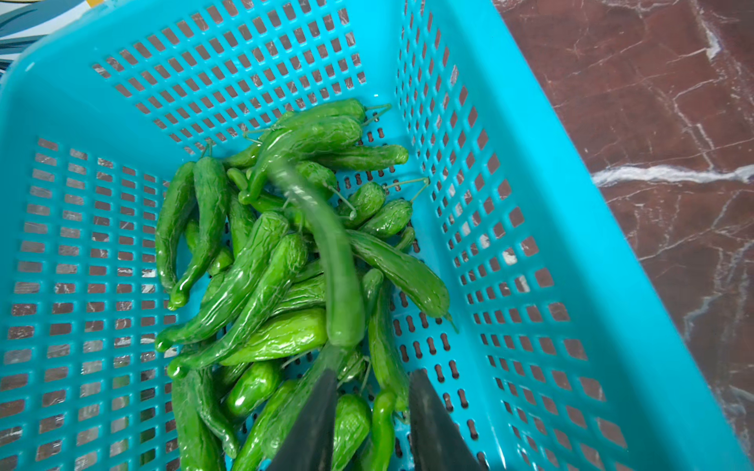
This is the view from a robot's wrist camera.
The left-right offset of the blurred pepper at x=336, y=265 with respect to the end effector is 0.021 m to the left.
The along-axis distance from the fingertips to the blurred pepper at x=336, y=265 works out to 0.068 m.
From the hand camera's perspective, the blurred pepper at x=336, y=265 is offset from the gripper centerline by 0.002 m up.
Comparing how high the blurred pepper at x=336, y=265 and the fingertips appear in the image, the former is higher.
